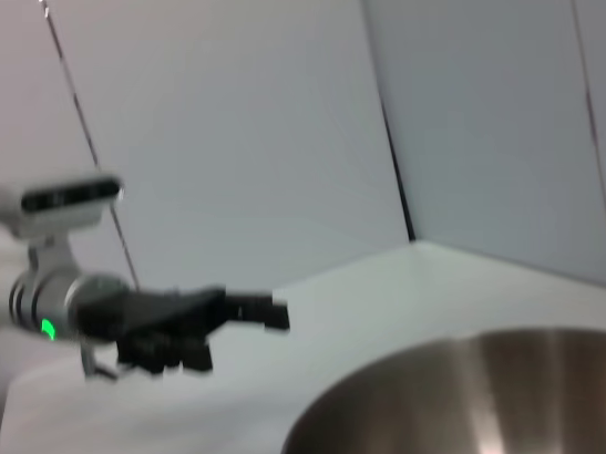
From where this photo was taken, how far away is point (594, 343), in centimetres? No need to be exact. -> about 39 centimetres
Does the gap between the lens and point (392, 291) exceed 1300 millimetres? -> no
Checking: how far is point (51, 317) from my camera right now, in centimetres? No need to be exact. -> about 50 centimetres
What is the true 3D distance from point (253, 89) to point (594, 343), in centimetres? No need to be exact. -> about 63 centimetres
